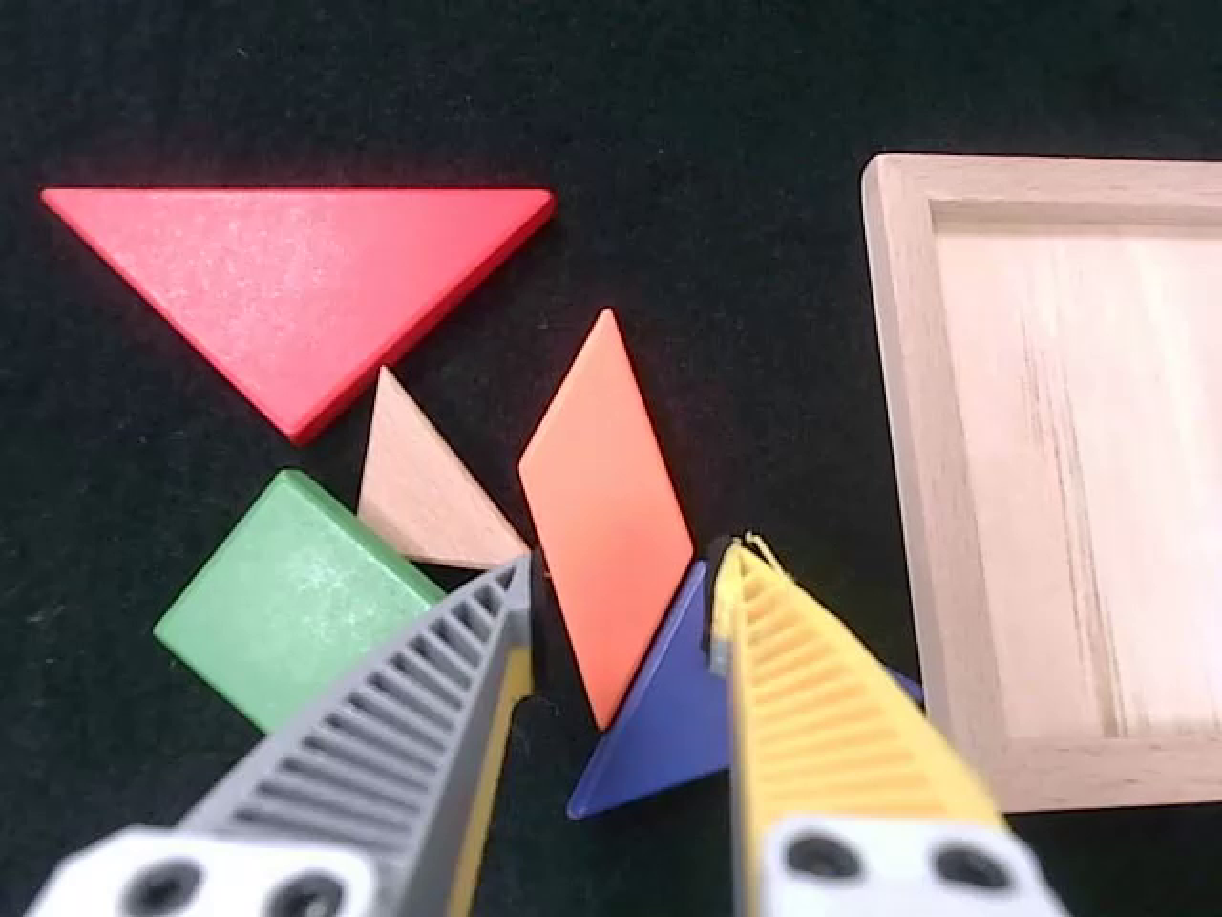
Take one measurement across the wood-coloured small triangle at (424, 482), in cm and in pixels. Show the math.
True size ~ 1.9 cm
Edge pixels: (370, 526), (457, 457)
Size in pixels = sqrt((457 - 370)**2 + (526 - 457)**2) = 111 px
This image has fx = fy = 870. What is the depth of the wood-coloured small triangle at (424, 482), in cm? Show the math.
Distance from the camera = focal length * true size / size in pixels = 870 * 1.9 / 111 = 14.9 cm
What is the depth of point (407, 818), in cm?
8.1
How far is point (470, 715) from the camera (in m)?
0.10
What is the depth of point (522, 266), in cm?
16.8
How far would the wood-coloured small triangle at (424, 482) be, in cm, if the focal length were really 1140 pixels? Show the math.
Distance from the camera = focal length * true size / size in pixels = 1140 * 1.9 / 111 = 19.5 cm
